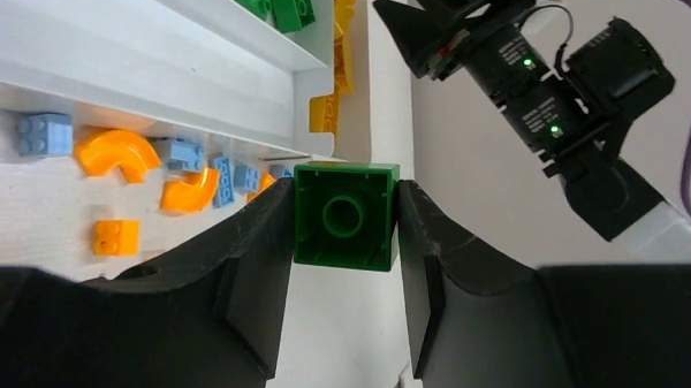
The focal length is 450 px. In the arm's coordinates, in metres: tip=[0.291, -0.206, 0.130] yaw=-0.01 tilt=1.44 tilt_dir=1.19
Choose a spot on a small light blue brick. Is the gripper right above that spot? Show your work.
Small light blue brick: pixel (44, 132)
Spot straight below the gripper: (353, 187)
Gap right in the image ≈ -0.027 m
Gap up in the image ≈ 0.025 m
Image right, in the arm's axes = (cos(yaw), sin(yaw)) = (cos(-0.01), sin(-0.01)) = (1.000, -0.010)
Image up, in the arm's axes = (-sin(yaw), cos(yaw)) = (0.010, 1.000)
Move = gap right · image right + gap up · image up = -0.027 · (1.000, -0.010) + 0.025 · (0.010, 1.000) = (-0.027, 0.025) m
Target = tip + move = (0.291, -0.206) + (-0.027, 0.025) = (0.264, -0.181) m
Distance to move = √((-0.027)² + 0.025²) = 0.037 m
Lined up (within 0.02 m)? 0.037 ≥ 0.02, so no
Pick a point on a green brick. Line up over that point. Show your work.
Green brick: pixel (343, 219)
Spot straight below the gripper: (353, 187)
Gap right in the image ≈ 0.001 m
Gap up in the image ≈ -0.010 m
Image right, in the arm's axes = (cos(yaw), sin(yaw)) = (cos(-0.01), sin(-0.01)) = (1.000, -0.010)
Image up, in the arm's axes = (-sin(yaw), cos(yaw)) = (0.010, 1.000)
Move = gap right · image right + gap up · image up = 0.001 · (1.000, -0.010) + (-0.010) · (0.010, 1.000) = (0.001, -0.010) m
Target = tip + move = (0.291, -0.206) + (0.001, -0.010) = (0.292, -0.216) m
Distance to move = √(0.001² + (-0.010)²) = 0.010 m
Lined up already (within 0.02 m)? 0.010 < 0.02, so yes
